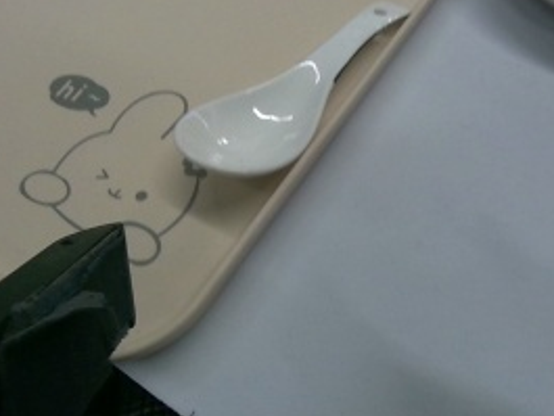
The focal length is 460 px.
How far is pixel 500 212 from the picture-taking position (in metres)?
0.160

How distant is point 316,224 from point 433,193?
0.046m

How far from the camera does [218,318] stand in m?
0.150

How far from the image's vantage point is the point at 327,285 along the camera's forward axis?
0.500ft

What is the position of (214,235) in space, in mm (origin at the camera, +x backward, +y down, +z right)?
(-166, 10, -22)

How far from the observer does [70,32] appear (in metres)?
0.237

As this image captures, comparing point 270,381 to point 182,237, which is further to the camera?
point 182,237

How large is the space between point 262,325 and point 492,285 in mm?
77

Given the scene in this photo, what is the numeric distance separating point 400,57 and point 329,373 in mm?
145

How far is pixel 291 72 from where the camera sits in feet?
0.624

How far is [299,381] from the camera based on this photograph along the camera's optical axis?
0.137 meters

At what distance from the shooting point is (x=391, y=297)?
0.485 ft

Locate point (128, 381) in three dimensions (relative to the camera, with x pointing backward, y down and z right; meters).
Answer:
(-0.143, 0.053, -0.045)

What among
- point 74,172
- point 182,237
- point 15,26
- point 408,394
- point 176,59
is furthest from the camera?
point 15,26

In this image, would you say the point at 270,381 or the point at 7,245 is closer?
the point at 270,381

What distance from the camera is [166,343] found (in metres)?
0.146

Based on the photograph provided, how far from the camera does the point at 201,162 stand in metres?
0.159

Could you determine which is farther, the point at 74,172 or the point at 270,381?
the point at 74,172

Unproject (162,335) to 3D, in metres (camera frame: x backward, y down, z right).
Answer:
(-0.144, 0.040, -0.035)

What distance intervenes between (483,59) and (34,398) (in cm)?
21.0

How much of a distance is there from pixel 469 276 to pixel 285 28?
0.484ft

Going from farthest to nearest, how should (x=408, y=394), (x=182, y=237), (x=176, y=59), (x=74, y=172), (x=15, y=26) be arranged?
1. (x=15, y=26)
2. (x=176, y=59)
3. (x=74, y=172)
4. (x=182, y=237)
5. (x=408, y=394)

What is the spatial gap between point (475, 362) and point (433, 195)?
61mm
